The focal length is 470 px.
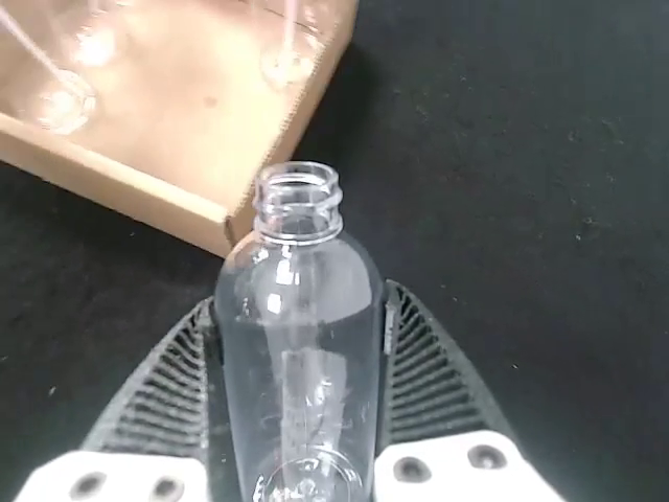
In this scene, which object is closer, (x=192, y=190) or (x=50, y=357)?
(x=50, y=357)

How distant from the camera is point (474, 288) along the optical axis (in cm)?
22.7

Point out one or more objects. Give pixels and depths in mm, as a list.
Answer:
- open bottle (298, 344): 112 mm

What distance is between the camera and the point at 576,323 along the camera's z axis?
225 mm

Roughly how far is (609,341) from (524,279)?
0.156 ft

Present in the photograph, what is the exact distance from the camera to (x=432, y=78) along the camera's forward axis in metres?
0.264

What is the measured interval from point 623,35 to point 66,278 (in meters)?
0.336

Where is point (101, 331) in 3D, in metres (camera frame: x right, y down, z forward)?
(-0.099, 0.037, 0.207)

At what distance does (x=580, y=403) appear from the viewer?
21.4cm

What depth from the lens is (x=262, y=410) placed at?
0.386 ft

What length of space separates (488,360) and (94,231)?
0.191m

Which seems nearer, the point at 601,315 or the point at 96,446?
the point at 96,446

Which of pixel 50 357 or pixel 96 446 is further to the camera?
pixel 50 357

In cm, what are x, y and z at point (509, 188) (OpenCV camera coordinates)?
(9.3, -2.9, 24.6)

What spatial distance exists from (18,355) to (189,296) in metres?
0.074

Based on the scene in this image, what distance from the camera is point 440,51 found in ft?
0.888

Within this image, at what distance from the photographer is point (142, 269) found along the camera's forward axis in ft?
0.714

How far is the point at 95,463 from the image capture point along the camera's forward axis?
77 millimetres
